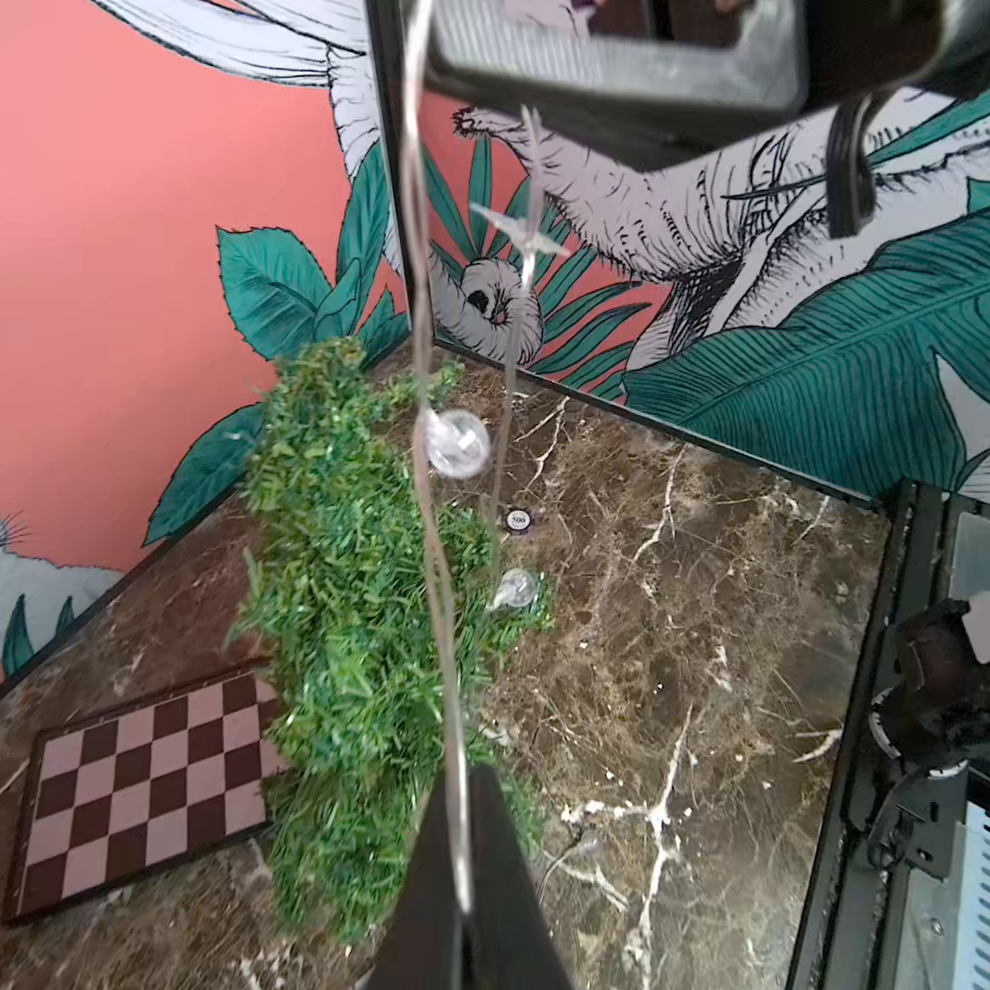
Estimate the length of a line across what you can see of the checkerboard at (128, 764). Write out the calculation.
Actual size ≈ 14.7 cm
Edges: (110, 710), (161, 865)
Size in the image = √((161 - 110)² + (865 - 710)²) = 163 px
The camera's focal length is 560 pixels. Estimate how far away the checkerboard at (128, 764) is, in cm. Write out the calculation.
Distance from the camera = focal length × actual size / size in the image = 560 × 14.7 / 163 = 50.5 cm
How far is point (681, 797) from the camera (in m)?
0.473
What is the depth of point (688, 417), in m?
0.794
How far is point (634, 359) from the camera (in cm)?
79.2
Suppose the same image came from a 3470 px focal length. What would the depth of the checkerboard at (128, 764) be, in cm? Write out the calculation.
Distance from the camera = focal length × actual size / size in the image = 3470 × 14.7 / 163 = 312.9 cm
